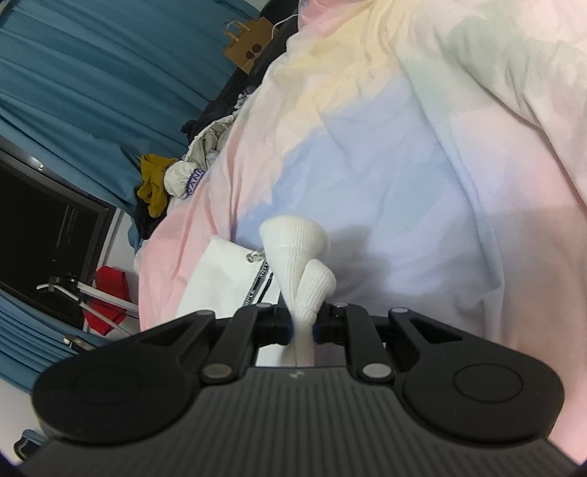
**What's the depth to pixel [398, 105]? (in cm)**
The depth is 21.0 cm.

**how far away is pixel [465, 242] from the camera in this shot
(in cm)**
Estimated at 13.1 cm.

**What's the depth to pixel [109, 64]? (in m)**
Roughly 1.051 m from the viewpoint.

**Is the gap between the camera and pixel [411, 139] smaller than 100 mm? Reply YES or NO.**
NO

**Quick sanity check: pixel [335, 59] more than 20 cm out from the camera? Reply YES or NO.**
YES

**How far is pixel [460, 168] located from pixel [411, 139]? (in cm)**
Roughly 5.4 cm in a straight line.

